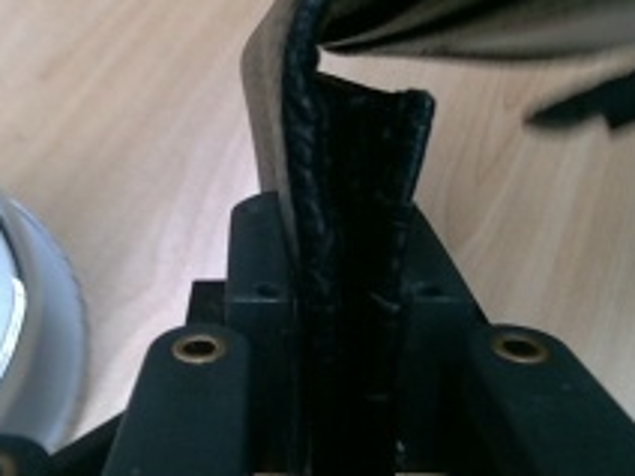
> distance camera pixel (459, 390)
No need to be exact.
8 cm
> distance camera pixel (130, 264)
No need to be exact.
29 cm
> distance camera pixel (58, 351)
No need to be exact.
26 cm
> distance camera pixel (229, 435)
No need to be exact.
6 cm
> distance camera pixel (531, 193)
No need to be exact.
33 cm
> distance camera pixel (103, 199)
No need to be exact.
30 cm
